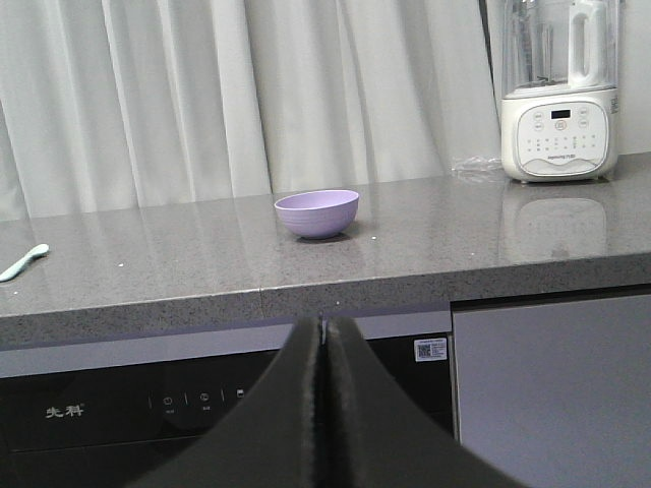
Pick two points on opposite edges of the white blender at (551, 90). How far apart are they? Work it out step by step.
Actual size: about 24.3 cm
Edges: (501, 90), (616, 92)
Size in the image = sqrt((616 - 501)^2 + (92 - 90)^2) = 115 px
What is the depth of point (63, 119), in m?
1.203
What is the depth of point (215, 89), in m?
1.175
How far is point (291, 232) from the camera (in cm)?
83.7
